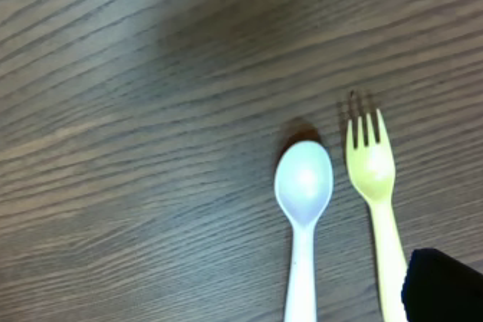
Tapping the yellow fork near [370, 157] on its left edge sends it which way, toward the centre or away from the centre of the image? Away from the centre.
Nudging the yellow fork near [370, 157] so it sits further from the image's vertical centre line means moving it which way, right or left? Right.
